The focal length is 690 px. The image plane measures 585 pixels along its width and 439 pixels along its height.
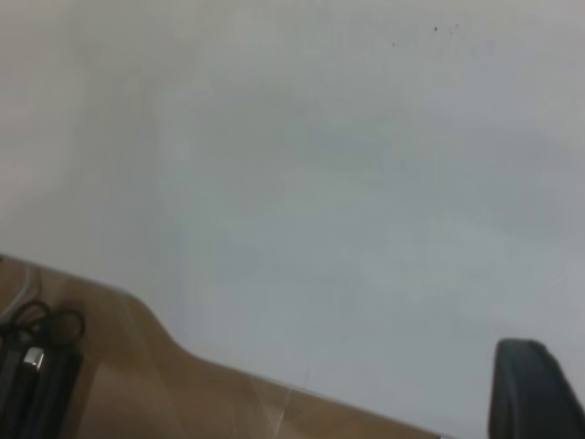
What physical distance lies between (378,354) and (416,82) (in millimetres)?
183

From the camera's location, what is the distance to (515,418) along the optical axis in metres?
0.100

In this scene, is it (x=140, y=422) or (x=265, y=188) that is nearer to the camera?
(x=265, y=188)

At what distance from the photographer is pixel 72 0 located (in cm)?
50.0

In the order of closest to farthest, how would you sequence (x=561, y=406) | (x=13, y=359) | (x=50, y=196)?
1. (x=561, y=406)
2. (x=50, y=196)
3. (x=13, y=359)

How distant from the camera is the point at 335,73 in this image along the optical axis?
18.43 inches

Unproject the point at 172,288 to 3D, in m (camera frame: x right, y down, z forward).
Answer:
(-0.074, 0.043, 0.429)

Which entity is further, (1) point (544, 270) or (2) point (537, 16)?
(2) point (537, 16)

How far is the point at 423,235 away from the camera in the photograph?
428 mm

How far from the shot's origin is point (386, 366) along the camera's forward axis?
40.4cm

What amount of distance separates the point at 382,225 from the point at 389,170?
3.7 centimetres

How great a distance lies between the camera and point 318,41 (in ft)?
1.564

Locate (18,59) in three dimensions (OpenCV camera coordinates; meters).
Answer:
(-0.189, -0.111, 0.488)

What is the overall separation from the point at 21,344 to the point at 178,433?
334 mm

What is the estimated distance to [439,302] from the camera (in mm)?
414

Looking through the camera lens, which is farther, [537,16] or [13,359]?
[13,359]

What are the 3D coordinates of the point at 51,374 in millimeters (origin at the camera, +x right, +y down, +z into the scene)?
(-436, 283, 1277)

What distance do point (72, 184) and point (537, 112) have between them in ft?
1.006

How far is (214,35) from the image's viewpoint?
0.483m

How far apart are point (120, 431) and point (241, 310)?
96.8 centimetres

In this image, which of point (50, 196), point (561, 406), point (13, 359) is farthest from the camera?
point (13, 359)

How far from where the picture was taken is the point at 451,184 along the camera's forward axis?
43.7cm

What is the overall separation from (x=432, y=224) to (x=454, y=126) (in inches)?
2.73
